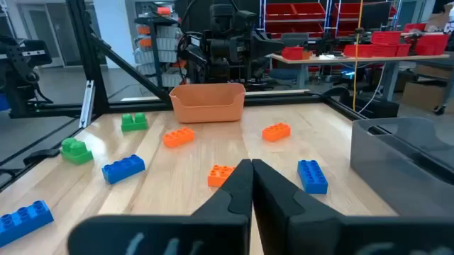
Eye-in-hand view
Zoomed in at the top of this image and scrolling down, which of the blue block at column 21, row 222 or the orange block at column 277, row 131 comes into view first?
The orange block
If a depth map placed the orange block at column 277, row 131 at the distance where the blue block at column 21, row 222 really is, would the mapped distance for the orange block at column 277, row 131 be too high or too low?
Too low
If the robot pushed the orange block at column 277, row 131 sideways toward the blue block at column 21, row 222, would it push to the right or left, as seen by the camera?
Left
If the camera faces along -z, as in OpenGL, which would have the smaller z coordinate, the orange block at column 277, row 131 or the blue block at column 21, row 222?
The orange block
